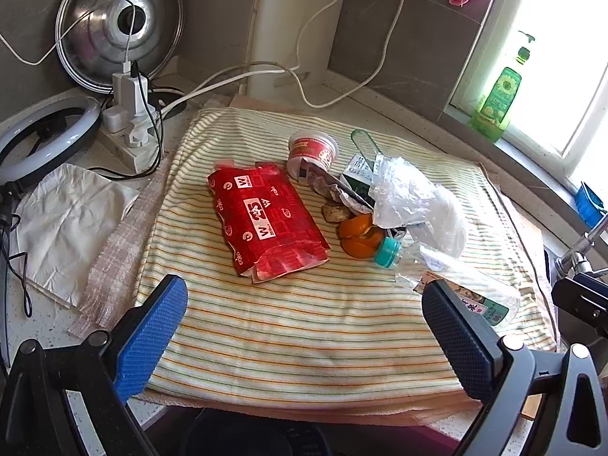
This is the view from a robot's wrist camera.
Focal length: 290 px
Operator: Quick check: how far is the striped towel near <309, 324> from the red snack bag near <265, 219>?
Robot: 11.7 centimetres
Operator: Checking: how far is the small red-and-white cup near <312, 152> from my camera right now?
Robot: 36.8 centimetres
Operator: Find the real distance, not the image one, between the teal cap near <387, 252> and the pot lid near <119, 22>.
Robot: 59.4 centimetres
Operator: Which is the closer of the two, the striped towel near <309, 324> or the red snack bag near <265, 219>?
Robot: The striped towel
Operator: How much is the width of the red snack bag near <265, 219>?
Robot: 9.9 centimetres
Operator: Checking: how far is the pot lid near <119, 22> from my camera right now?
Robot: 38.1 centimetres
